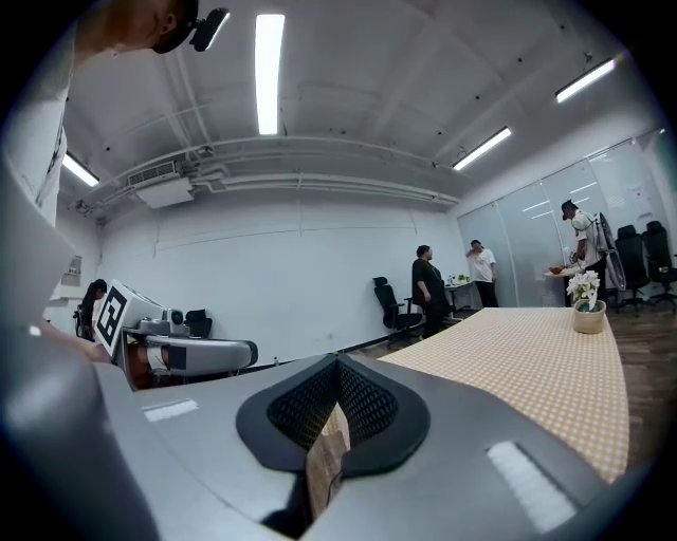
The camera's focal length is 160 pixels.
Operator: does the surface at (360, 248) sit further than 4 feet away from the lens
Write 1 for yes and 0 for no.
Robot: 1
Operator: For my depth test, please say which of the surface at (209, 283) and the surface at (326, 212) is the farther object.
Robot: The surface at (326, 212).
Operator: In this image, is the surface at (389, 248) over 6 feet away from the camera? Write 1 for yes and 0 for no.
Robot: 1
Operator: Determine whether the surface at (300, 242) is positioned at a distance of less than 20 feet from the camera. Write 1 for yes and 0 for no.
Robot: 1
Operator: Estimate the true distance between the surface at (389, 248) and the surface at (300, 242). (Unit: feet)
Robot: 5.4 feet.
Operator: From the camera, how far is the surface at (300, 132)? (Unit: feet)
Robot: 7.1 feet.
